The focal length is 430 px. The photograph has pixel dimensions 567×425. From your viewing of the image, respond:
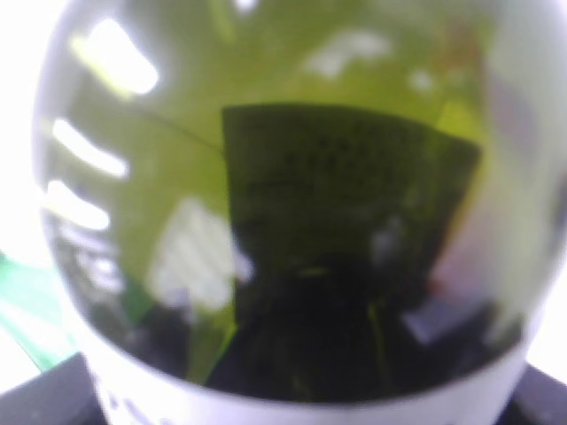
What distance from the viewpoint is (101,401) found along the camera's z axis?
0.068 meters

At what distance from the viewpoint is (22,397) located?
0.068 metres

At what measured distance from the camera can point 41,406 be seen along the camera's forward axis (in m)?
0.064

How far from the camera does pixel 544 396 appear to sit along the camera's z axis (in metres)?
0.072
